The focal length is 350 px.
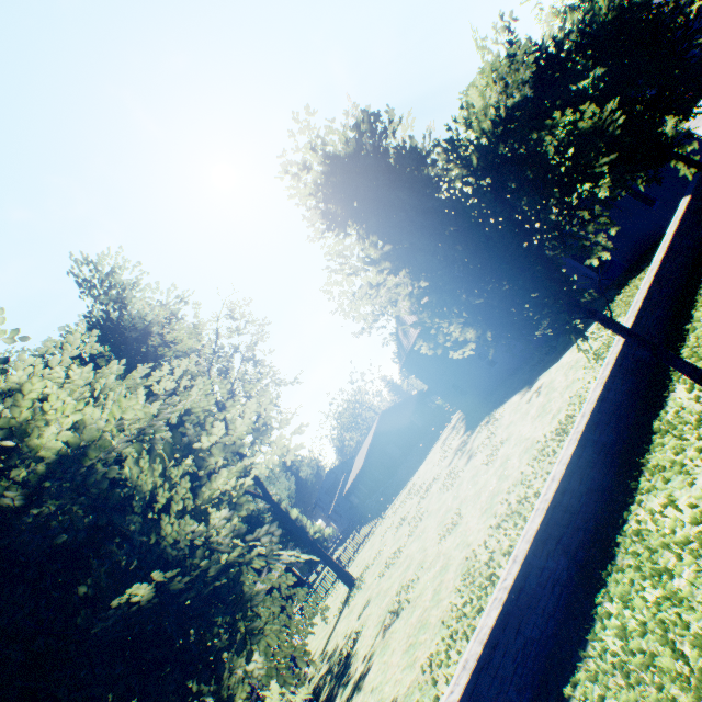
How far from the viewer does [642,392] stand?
7.00 metres

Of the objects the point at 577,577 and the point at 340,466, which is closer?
the point at 577,577

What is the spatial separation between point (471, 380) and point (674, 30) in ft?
72.5

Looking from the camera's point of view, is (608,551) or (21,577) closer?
(21,577)

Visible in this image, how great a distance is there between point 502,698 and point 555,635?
3.49ft

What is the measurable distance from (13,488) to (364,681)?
1116cm

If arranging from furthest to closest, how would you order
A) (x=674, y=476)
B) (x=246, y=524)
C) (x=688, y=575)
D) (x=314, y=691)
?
(x=246, y=524) > (x=314, y=691) > (x=674, y=476) > (x=688, y=575)

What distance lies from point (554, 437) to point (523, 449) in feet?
5.56

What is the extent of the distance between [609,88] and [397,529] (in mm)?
21286

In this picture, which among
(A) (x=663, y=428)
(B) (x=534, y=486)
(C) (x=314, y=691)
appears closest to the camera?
(A) (x=663, y=428)

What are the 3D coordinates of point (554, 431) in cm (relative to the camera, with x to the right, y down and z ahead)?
(571, 226, 985)

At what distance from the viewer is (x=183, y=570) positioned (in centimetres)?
254

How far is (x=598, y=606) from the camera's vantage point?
441 centimetres

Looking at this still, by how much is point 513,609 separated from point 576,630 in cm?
73

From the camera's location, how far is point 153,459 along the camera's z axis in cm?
275

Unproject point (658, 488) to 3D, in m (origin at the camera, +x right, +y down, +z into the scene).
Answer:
(4.27, 1.91, 4.87)

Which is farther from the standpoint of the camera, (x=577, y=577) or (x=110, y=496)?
(x=577, y=577)

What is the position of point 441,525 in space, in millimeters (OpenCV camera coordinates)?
(3430, 6632, 13305)

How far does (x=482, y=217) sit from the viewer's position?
15.7 feet

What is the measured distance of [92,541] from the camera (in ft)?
8.07

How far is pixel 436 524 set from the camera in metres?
14.1

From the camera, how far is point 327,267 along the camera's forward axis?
234 inches

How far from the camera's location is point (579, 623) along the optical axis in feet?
14.8
